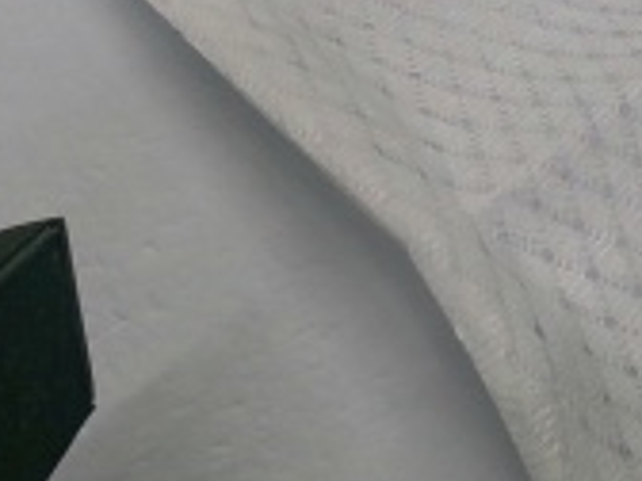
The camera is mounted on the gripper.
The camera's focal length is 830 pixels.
What's the depth of point 578,303 in this frame? Answer: around 12.2 cm
What's the depth of point 82,227 in this frame? Answer: around 13.2 cm
What's the depth of point 143,158 in this frame? Answer: around 13.7 cm
What's the depth of point 128,24 in this frame? Answer: around 14.9 cm
What's the depth of point 185,200 in this frame? Answer: around 13.3 cm
What's the depth of point 135,70 in this frame? Answer: around 14.5 cm
Along the viewing direction, how far away is point 24,418? Answer: around 8.4 cm
